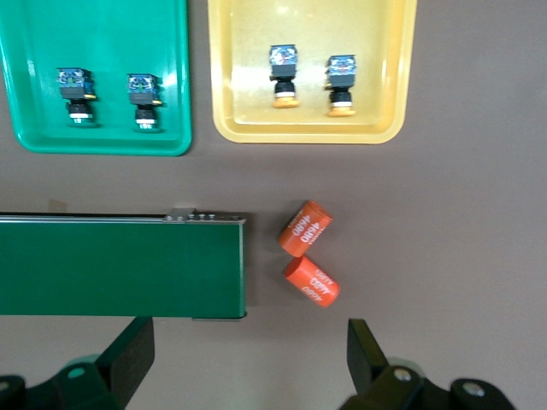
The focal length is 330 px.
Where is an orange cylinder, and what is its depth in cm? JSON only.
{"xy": [312, 218], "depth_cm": 49.3}
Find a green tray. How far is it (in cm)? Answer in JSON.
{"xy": [107, 38], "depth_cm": 45.7}
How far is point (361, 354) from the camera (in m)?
0.122
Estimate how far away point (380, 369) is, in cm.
11.3
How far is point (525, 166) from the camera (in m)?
0.501
